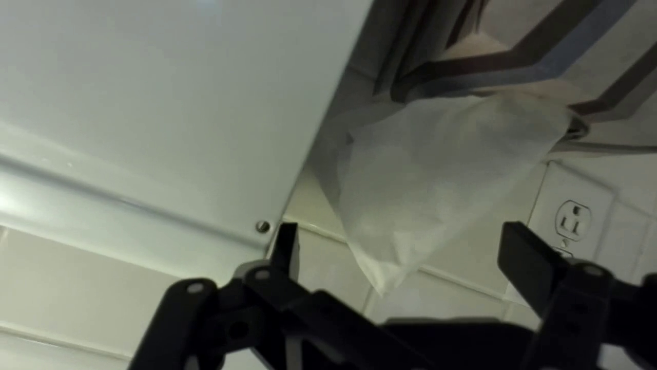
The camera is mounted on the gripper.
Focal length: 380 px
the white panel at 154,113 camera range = 12.0 centimetres
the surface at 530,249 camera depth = 13.5 centimetres
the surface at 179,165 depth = 12.7 centimetres
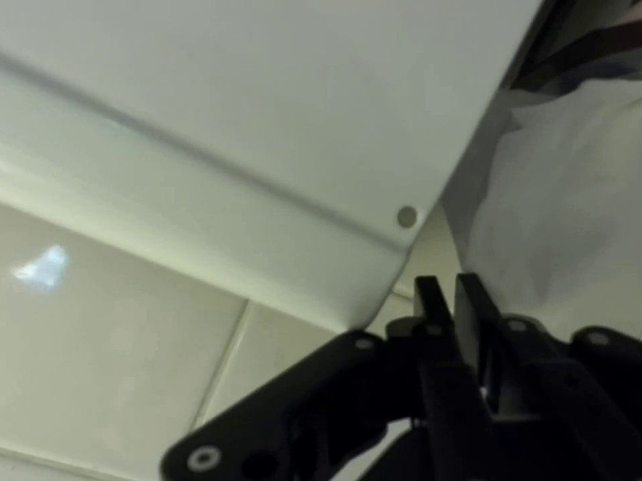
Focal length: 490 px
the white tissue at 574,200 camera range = 16.9 centimetres
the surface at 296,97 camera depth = 10.7 centimetres
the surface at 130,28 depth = 9.9 centimetres
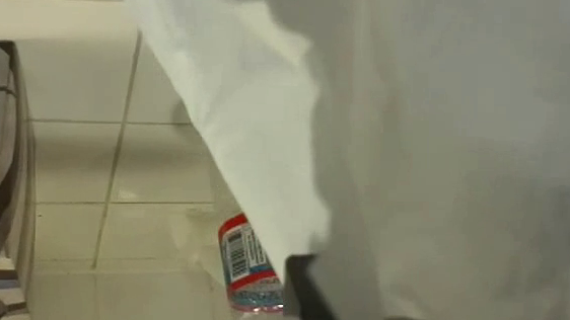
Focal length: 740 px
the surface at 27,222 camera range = 39.8 centimetres
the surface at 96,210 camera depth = 58.6 centimetres
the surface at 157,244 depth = 65.9 centimetres
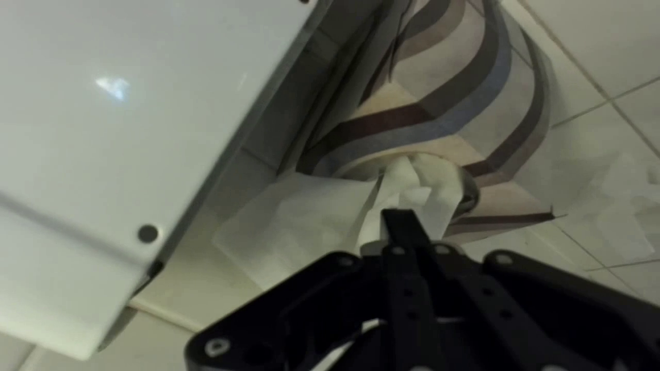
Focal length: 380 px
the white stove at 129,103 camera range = 10.2 centimetres
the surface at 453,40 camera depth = 18.6 centimetres
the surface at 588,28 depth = 23.4 centimetres
